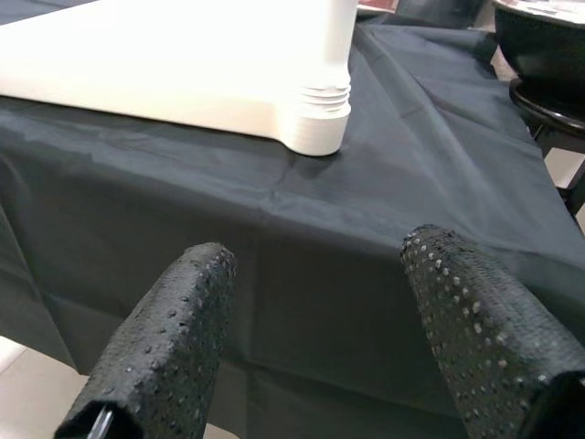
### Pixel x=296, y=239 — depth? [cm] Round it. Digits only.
26

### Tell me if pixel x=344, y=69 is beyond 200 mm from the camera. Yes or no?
Yes.

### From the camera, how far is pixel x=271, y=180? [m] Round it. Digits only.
0.28

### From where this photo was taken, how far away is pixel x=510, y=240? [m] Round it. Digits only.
0.25

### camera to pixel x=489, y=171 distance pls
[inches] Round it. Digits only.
12

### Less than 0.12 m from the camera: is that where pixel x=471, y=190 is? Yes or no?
No.

